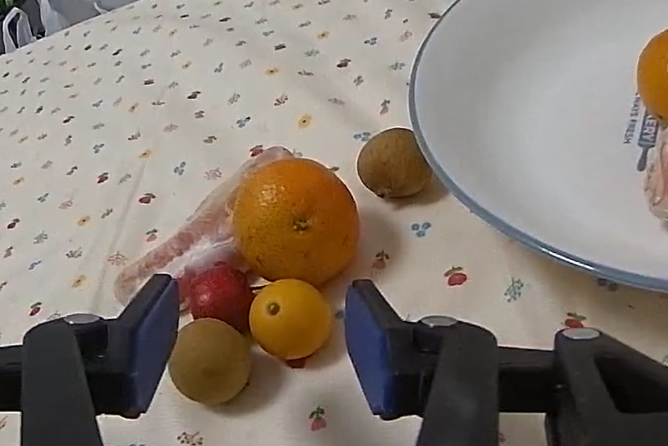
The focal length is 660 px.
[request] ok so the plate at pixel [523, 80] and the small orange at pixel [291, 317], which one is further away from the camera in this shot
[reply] The more distant is the plate.
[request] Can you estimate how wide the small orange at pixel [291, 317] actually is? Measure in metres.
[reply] Probably around 0.026 meters.
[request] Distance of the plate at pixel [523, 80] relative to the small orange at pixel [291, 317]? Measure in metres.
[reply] Around 0.137 meters, point to point.
